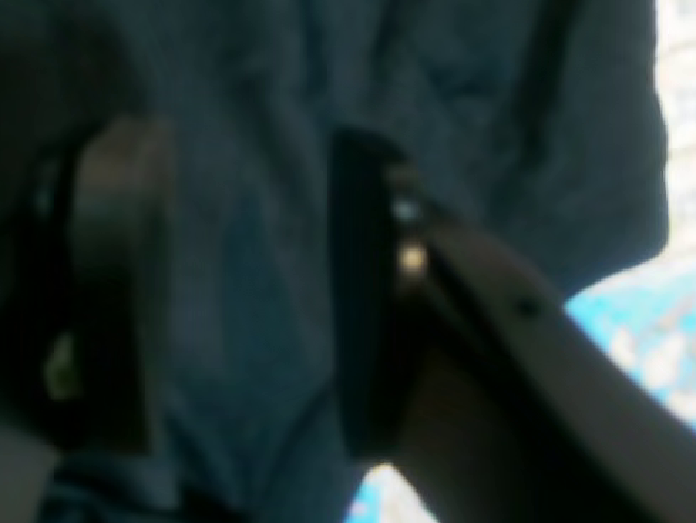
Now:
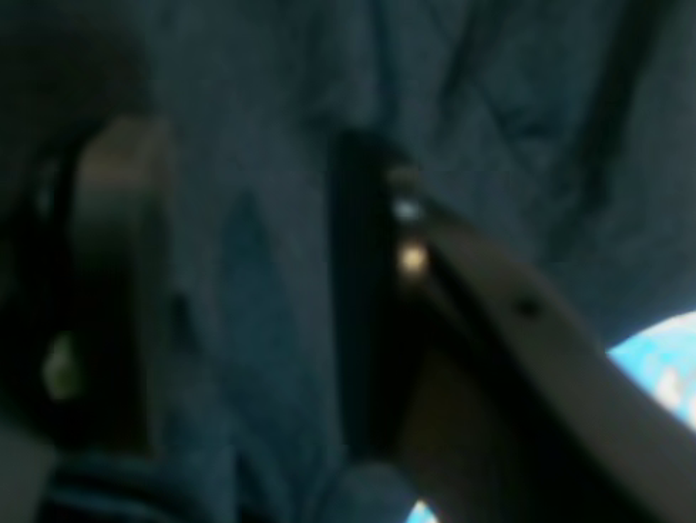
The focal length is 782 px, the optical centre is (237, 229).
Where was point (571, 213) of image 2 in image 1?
[510, 169]
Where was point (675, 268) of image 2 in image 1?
[619, 223]
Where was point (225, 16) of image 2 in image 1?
out of view
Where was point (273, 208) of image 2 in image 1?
[200, 175]
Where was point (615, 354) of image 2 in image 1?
[563, 312]
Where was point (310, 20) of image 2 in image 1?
out of view
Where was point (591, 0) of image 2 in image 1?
out of view
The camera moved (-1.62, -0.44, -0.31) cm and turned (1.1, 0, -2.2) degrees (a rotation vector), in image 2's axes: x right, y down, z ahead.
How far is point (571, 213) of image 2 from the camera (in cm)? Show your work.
Match in image 1: (510, 169)
Lens distortion: small
With the camera's turn undone = (510, 169) rotated by (-1.1, 0, 2.2) degrees = (511, 195)
Parallax in x = 511 − 571 = -60 px
Pixels from centre = 511 − 237 = 274 px
Depth = (focal length × move right − pixels from centre × move ahead) ÷ parallax = (782 × (-1.62) − 274 × (-0.31)) ÷ (-60) = (-1266.84 − (-84.94)) ÷ (-60) = -1181.9 ÷ (-60) = 19.7 cm
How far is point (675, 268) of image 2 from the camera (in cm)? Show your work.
Match in image 1: (619, 223)
Lens distortion: small
With the camera's turn undone = (619, 223) rotated by (-1.1, 0, 2.2) degrees = (619, 253)
Parallax in x = 619 − 675 = -56 px
Pixels from centre = 619 − 237 = 382 px
Depth = (focal length × move right − pixels from centre × move ahead) ÷ parallax = (782 × (-1.62) − 382 × (-0.31)) ÷ (-56) = (-1266.84 − (-118.42)) ÷ (-56) = -1148.42 ÷ (-56) = 20.5 cm
